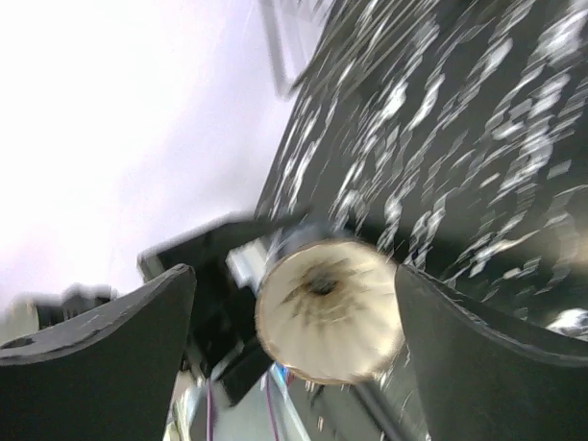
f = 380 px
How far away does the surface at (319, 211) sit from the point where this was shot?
Close to 57.7 cm.
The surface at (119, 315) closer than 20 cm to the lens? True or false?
true
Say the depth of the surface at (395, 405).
Around 41.3 cm.
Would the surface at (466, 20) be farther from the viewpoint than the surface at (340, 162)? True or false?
false
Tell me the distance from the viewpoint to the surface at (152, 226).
Looks like 72.7 cm.
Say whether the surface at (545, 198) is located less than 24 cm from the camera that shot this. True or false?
false
